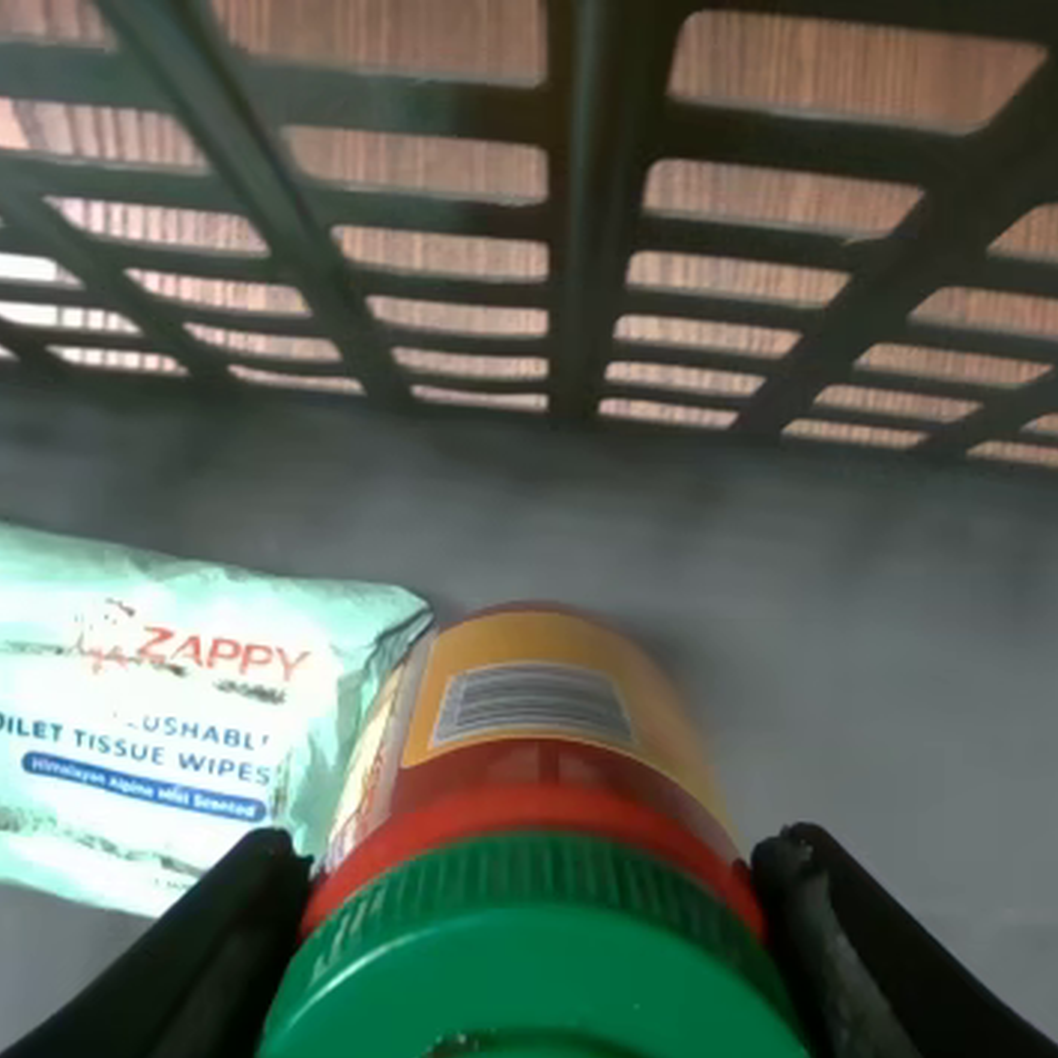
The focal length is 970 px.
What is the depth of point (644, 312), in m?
0.13
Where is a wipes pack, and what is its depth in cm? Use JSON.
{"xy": [94, 697], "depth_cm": 18.4}
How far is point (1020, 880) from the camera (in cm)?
20.3
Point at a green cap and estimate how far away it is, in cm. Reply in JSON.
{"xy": [530, 954], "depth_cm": 5.6}
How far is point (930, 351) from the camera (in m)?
0.13
